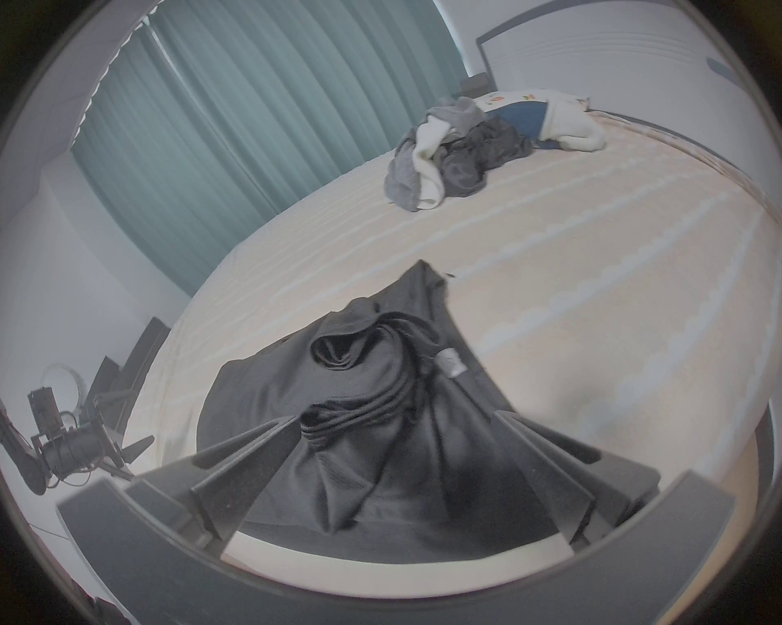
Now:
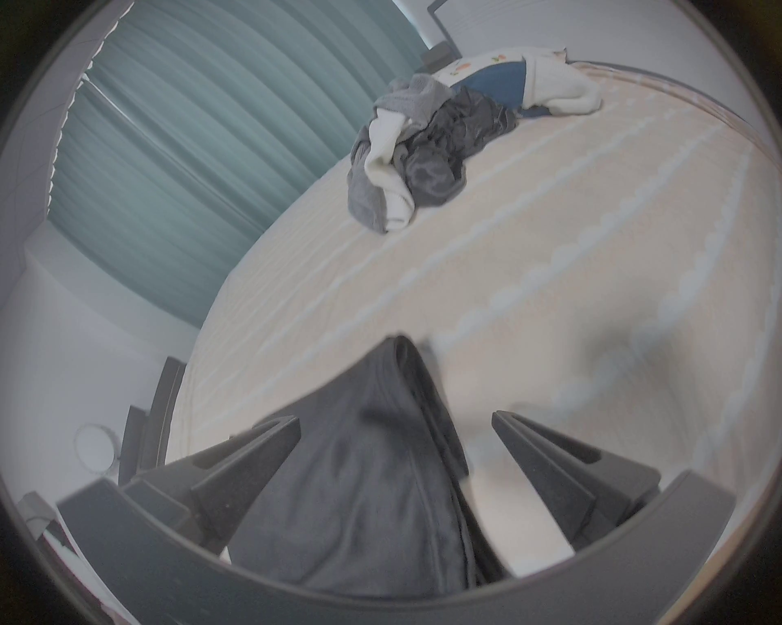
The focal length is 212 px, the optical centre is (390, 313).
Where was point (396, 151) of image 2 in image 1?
[438, 149]
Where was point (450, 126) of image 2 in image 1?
[480, 142]
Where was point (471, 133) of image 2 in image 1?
[495, 151]
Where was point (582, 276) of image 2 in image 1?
[566, 240]
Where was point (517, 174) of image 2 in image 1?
[527, 183]
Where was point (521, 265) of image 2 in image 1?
[523, 232]
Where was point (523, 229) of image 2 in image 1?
[527, 213]
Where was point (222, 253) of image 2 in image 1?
[232, 226]
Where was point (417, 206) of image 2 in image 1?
[446, 195]
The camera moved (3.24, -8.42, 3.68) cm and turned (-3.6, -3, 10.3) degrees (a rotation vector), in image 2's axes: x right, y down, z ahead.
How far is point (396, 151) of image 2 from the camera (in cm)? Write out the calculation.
Same point in image 1: (438, 149)
Lens distortion: too large to triangulate
Depth ≈ 21.6 cm
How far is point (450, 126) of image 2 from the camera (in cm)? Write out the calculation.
Same point in image 1: (480, 142)
Lens distortion: too large to triangulate
Depth ≈ 23.0 cm
